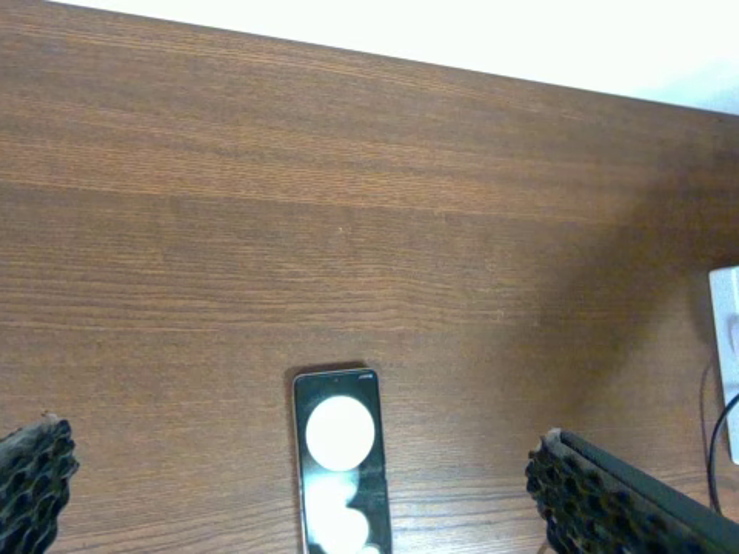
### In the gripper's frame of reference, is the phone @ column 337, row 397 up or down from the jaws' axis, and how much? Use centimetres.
down by 18.7 centimetres

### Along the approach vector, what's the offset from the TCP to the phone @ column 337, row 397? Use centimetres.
approximately 24.2 centimetres

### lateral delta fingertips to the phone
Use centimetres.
right by 1.9 centimetres

